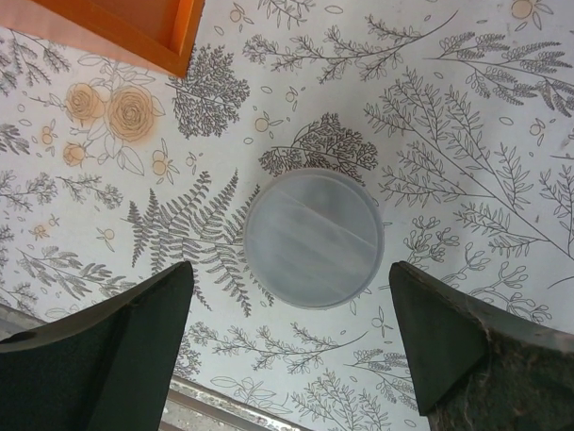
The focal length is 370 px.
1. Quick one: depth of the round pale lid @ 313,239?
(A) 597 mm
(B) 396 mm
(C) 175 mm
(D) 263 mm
C
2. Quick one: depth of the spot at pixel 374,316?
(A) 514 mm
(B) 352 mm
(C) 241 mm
C
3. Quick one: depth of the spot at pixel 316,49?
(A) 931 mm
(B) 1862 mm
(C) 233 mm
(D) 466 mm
C
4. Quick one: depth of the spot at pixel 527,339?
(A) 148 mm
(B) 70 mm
B
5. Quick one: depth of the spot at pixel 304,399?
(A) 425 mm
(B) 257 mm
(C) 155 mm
B
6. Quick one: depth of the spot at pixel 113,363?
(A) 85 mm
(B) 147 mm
A
